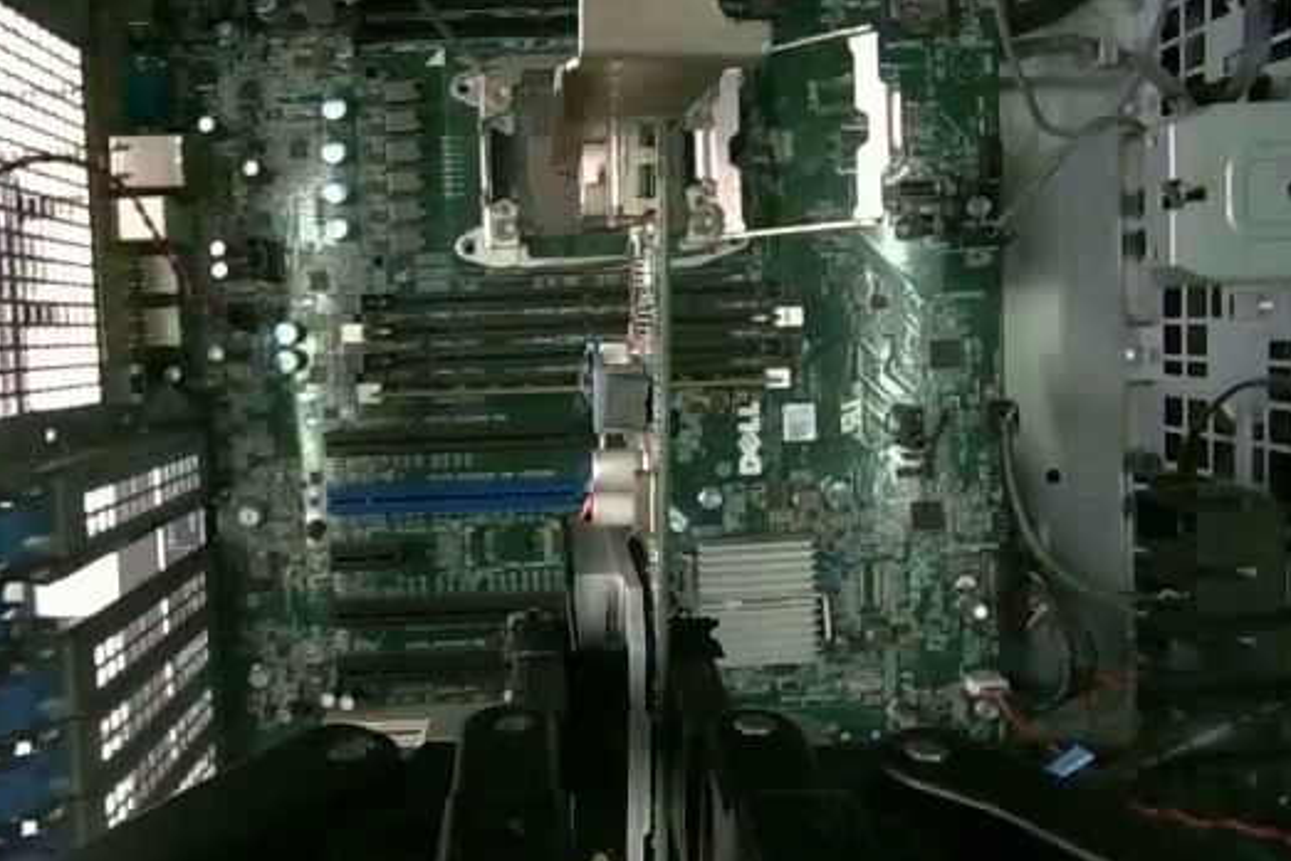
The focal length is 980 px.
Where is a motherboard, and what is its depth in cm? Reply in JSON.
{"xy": [434, 322], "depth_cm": 34.2}
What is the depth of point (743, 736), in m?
0.108
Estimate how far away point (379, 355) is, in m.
0.336
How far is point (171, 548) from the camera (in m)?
0.309
